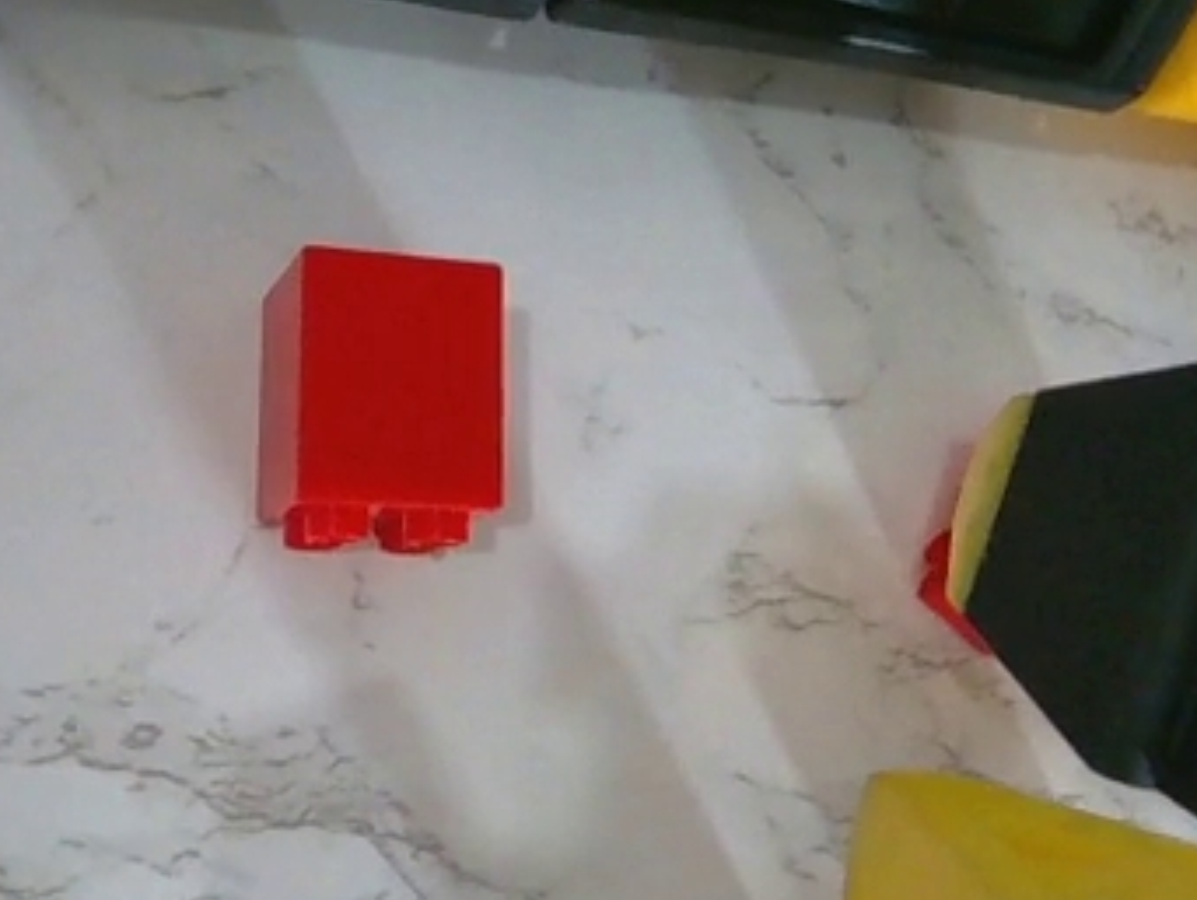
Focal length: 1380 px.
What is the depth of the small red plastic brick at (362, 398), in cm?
21.7
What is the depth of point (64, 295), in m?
0.223
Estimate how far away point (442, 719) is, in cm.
22.9
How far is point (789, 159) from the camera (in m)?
0.269
